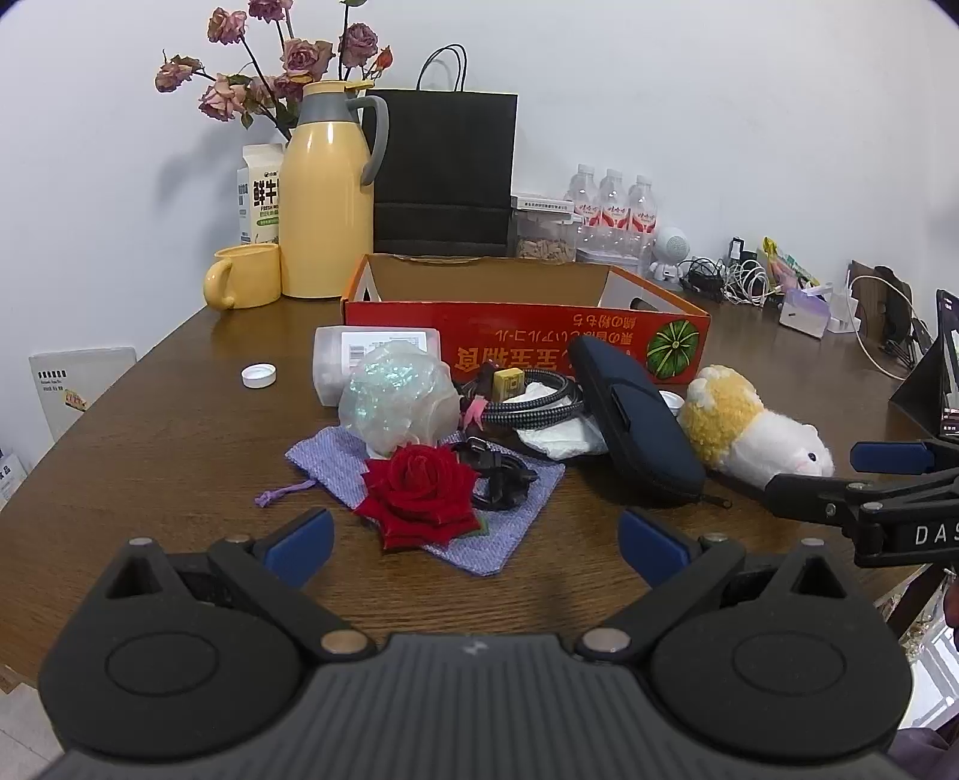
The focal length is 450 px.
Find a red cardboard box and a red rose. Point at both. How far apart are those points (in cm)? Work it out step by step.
Red cardboard box: pixel (507, 312), depth ~ 34.0 cm
Red rose: pixel (421, 491), depth ~ 19.8 cm
Difference across the image ~ 11.9 cm
Depth difference = 34.0 - 19.8 = 14.2 cm
Total distance = sqrt(difference across the image**2 + depth difference**2) = sqrt(11.9**2 + 14.2**2) = 18.5 cm
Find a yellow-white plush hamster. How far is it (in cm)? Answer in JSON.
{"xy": [737, 437], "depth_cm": 24.9}
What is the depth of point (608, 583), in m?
0.194
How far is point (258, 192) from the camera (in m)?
0.563
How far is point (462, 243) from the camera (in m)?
0.711
